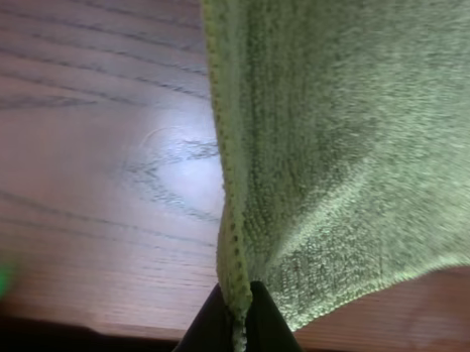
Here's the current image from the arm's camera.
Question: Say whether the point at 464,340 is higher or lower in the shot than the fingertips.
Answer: lower

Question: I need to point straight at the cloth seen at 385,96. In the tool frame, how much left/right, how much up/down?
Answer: 5.9 centimetres to the right, 4.6 centimetres up

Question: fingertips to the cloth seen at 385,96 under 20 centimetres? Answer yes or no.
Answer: yes

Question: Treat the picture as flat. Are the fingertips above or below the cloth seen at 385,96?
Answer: below

